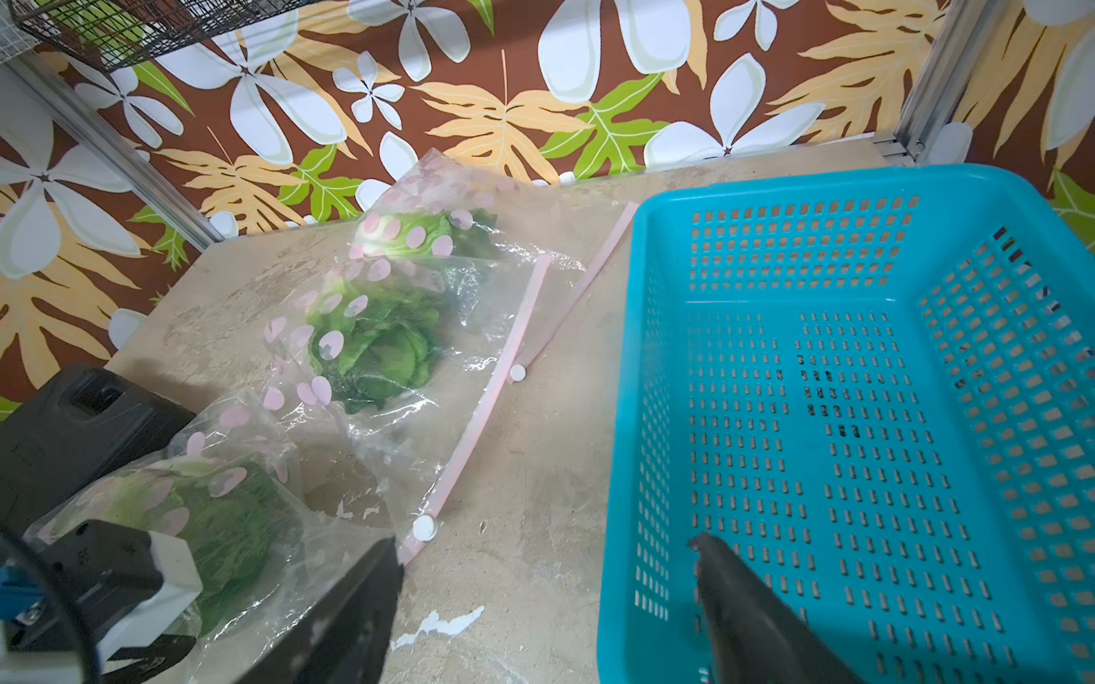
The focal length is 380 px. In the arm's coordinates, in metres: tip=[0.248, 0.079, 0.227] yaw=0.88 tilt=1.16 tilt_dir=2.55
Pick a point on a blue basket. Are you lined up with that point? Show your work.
Blue basket: pixel (857, 419)
Spot straight below the gripper: (605, 616)
Offset right in the picture ≈ 0.195 m
Offset up in the picture ≈ 0.125 m
Picture right, in the arm's axes = (cos(yaw), sin(yaw)) = (cos(0.88), sin(0.88)) = (0.637, 0.771)
Picture up, in the arm's axes = (-sin(yaw), cos(yaw)) = (-0.771, 0.637)
Move = offset right × picture right + offset up × picture up = 0.195 × (0.637, 0.771) + 0.125 × (-0.771, 0.637) = (0.028, 0.230) m
New position = tip + move = (0.248, 0.079) + (0.028, 0.230) = (0.276, 0.309) m
Distance to move = √(0.028² + 0.230²) = 0.232 m
Lined up (within 0.02 m)? 0.232 ≥ 0.02, so no
